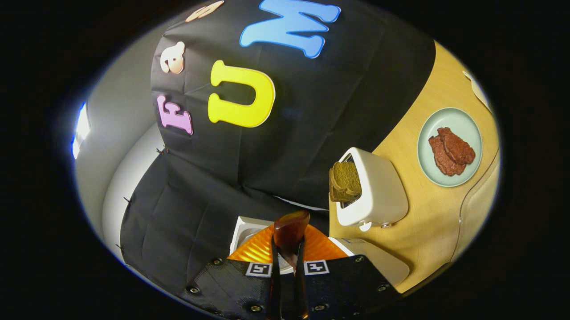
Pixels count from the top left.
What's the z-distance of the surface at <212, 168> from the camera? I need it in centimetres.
79.1 centimetres
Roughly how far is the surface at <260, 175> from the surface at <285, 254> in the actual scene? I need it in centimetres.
69.7 centimetres
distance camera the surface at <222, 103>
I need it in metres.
0.519 metres
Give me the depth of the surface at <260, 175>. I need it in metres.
0.773 metres
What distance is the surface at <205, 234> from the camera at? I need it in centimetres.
79.2 centimetres
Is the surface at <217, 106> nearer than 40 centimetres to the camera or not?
No
